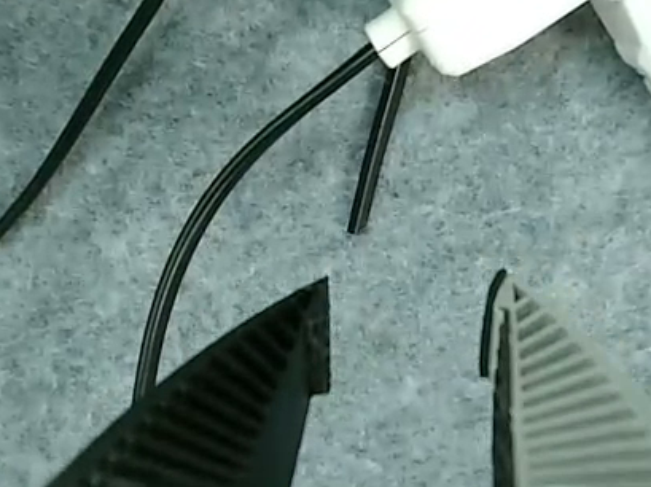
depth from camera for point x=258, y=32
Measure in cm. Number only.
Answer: 16
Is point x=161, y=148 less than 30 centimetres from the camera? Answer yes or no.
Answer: Yes
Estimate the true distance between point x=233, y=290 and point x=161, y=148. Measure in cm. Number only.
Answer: 4
